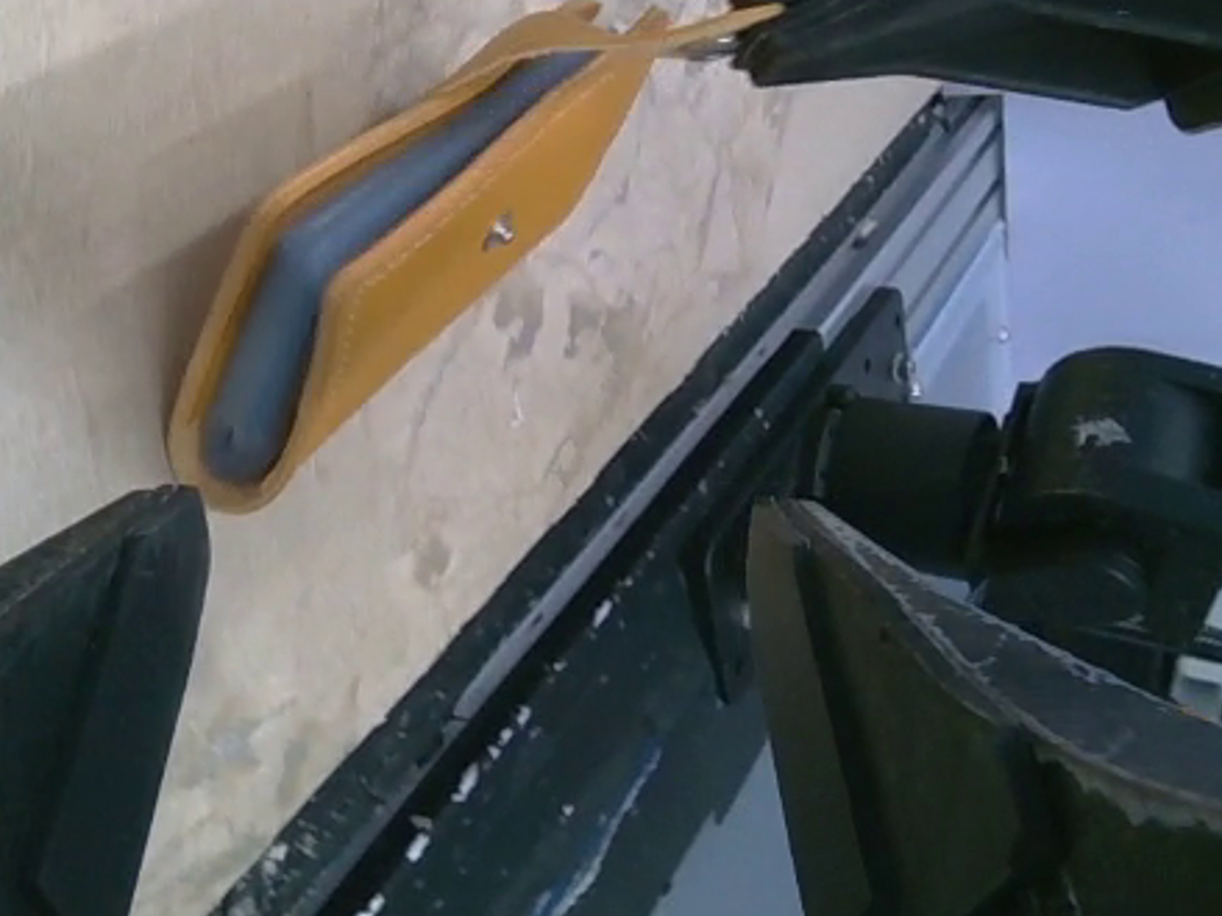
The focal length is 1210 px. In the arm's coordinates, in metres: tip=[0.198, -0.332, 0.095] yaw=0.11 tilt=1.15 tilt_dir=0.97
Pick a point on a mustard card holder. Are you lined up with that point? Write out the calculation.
Mustard card holder: at (410, 246)
Going straight down, the gripper lands at: (46, 443)
Offset right in the picture ≈ 0.022 m
Offset up in the picture ≈ 0.033 m
Picture right, in the arm's axes = (cos(yaw), sin(yaw)) = (cos(0.11), sin(0.11)) = (0.994, 0.110)
Picture up, in the arm's axes = (-sin(yaw), cos(yaw)) = (-0.110, 0.994)
Move = offset right × picture right + offset up × picture up = 0.022 × (0.994, 0.110) + 0.033 × (-0.110, 0.994) = (0.018, 0.035) m
Goal = tip + move = (0.198, -0.332) + (0.018, 0.035) = (0.216, -0.297) m
Distance to move = √(0.018² + 0.035²) = 0.039 m
Lined up (within 0.02 m)? 0.039 ≥ 0.02, so no
